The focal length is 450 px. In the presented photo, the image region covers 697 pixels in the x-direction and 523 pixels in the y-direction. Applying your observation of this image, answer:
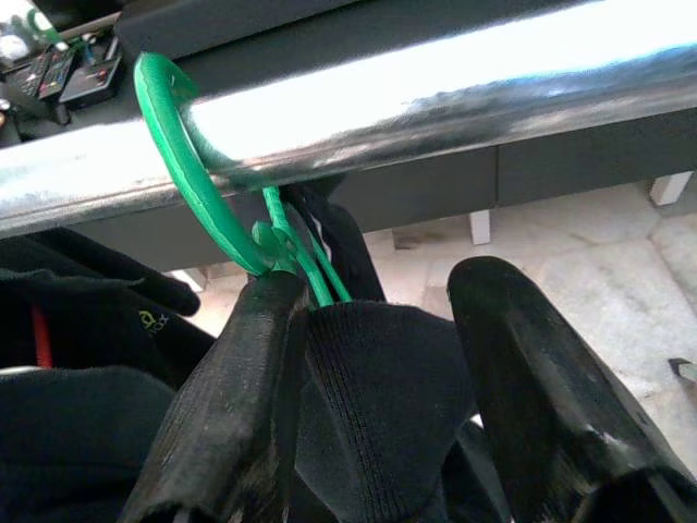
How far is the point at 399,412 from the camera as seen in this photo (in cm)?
11.5

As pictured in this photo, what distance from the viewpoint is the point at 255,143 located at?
0.095 meters

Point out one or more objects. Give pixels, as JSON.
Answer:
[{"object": "green hanger", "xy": [191, 163]}]

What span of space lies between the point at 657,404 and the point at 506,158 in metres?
0.509

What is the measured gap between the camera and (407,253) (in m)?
1.079

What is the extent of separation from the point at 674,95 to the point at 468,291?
0.054 meters

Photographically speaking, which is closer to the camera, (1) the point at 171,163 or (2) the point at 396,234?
(1) the point at 171,163

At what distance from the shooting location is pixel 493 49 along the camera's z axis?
8.6 centimetres

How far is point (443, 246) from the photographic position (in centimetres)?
106.3

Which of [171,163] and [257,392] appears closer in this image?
[257,392]

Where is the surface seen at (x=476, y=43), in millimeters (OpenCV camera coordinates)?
(25, -43, 87)

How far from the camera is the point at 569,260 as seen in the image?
3.104 ft

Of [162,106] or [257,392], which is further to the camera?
[162,106]

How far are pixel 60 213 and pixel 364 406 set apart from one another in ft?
0.308

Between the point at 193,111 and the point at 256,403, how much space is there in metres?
0.066

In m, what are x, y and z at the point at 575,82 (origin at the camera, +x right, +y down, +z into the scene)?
(0.043, -0.034, 0.083)

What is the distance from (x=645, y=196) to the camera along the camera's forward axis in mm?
976

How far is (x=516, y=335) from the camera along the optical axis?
0.069 metres
